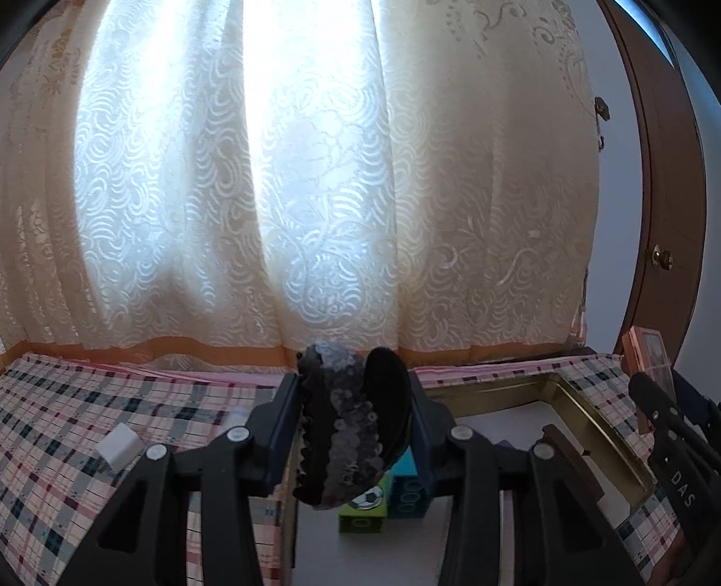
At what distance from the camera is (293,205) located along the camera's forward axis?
0.908 ft

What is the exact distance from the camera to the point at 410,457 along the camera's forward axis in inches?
6.11

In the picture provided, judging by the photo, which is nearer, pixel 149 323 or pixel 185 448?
pixel 185 448

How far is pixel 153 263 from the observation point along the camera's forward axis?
1.016 feet

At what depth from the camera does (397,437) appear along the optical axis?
0.088 m

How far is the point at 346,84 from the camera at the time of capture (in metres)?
0.225

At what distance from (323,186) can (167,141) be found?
216 millimetres

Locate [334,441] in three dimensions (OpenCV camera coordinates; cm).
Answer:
(-0.9, 5.1, 8.7)

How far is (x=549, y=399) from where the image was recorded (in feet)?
0.869

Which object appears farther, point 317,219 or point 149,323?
point 149,323

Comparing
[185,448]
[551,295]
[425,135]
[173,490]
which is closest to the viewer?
[173,490]

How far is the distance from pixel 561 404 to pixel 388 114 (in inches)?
14.70

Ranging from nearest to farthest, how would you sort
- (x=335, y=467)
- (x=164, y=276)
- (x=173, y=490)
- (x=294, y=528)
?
1. (x=173, y=490)
2. (x=335, y=467)
3. (x=294, y=528)
4. (x=164, y=276)

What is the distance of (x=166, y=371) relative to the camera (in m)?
0.320

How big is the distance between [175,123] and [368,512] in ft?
1.376

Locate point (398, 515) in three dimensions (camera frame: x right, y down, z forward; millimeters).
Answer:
(30, 161, 159)

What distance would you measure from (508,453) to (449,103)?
0.326 metres

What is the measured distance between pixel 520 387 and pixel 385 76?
375 millimetres

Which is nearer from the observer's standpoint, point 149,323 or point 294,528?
point 294,528

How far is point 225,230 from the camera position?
266mm

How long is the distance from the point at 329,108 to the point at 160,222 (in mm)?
255

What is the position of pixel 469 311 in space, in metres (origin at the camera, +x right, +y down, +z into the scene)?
(0.141, 0.023, 0.347)

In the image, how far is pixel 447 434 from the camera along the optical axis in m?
0.072
